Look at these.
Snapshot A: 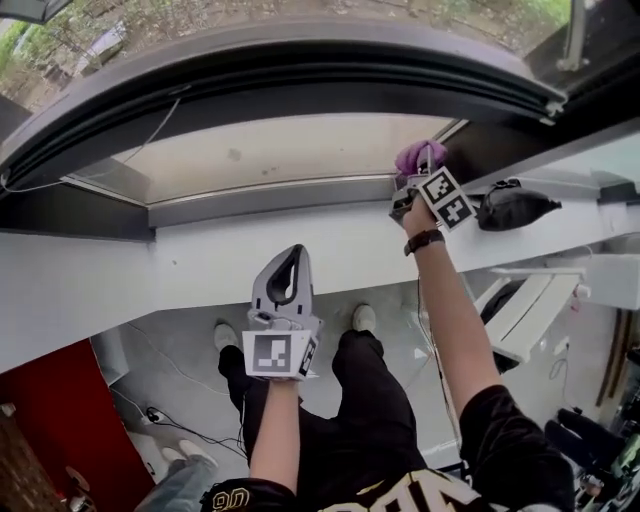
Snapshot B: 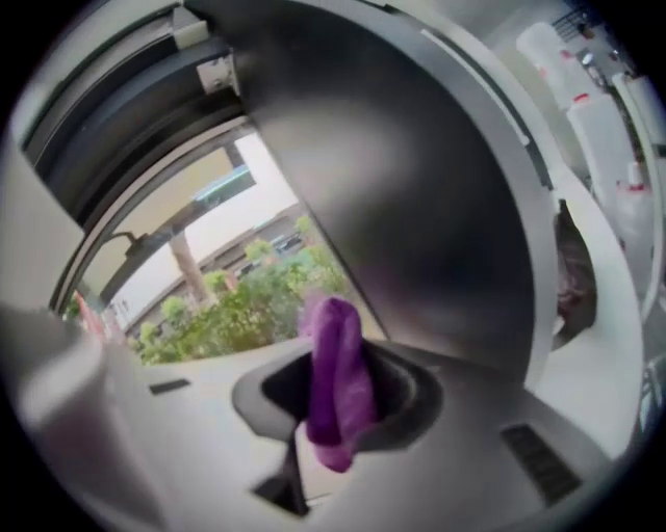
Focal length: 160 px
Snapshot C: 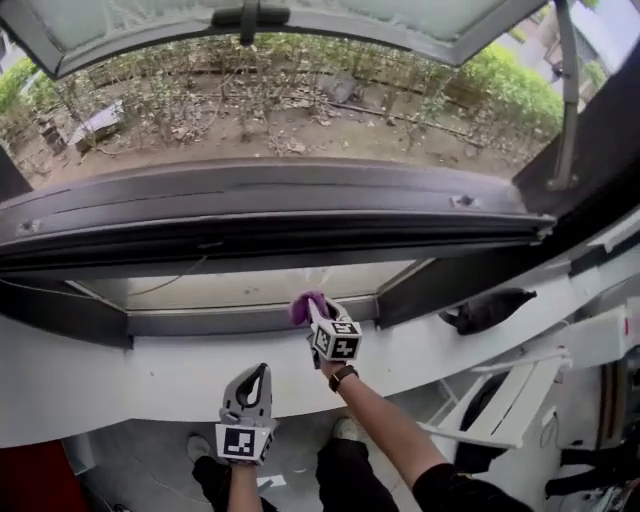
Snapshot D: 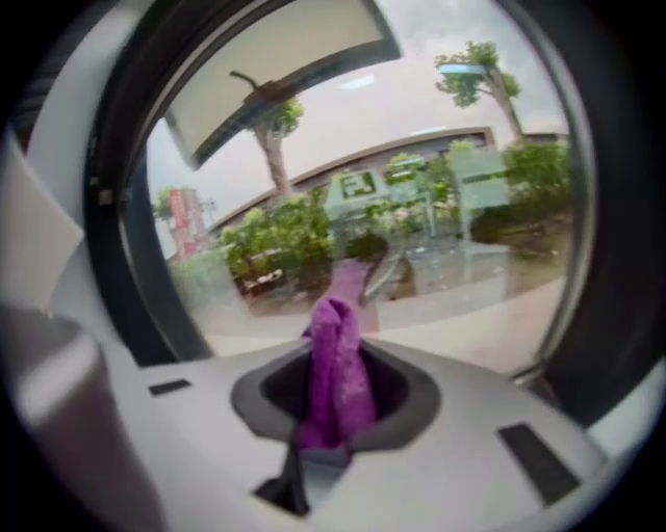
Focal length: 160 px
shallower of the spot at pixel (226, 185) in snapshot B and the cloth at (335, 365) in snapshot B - The cloth at (335, 365) in snapshot B.
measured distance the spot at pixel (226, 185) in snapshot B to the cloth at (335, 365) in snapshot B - 15.4 cm.
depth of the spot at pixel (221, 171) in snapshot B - 10.4 cm.
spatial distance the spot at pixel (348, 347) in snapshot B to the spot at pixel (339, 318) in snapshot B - 1.8 cm.
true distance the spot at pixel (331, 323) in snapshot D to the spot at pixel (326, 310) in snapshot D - 0.9 cm.
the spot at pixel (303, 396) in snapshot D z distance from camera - 7.8 cm.
